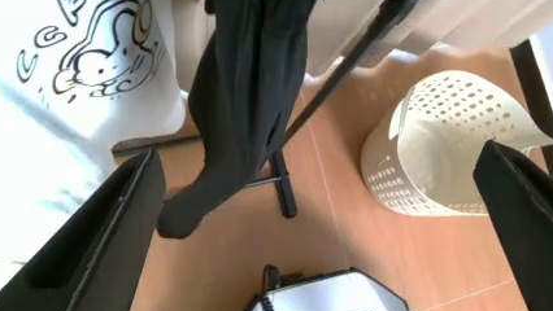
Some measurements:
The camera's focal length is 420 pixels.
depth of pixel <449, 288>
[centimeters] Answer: Roughly 135.7 centimeters.
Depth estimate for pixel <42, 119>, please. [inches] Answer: Roughly 16.7 inches.
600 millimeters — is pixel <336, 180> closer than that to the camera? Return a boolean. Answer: False
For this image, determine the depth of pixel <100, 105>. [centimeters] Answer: Roughly 59.9 centimeters.
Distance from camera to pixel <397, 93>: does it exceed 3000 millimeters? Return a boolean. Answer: False
